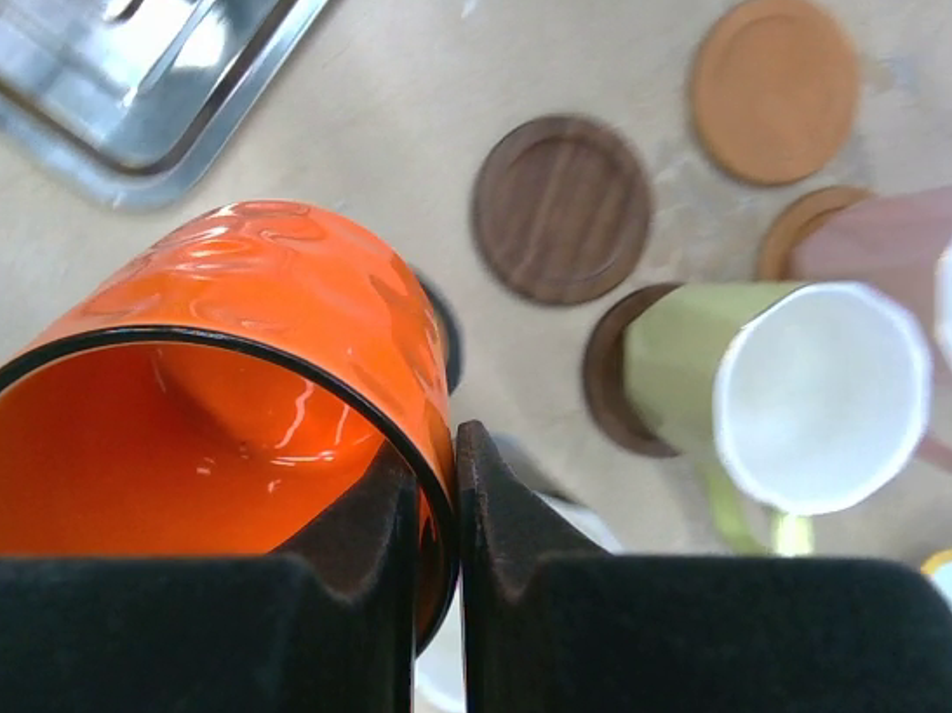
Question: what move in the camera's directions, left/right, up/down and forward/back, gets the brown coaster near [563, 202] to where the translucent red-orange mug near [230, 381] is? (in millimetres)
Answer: Left 112mm / down 81mm / back 152mm.

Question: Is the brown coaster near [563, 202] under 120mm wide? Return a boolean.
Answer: True

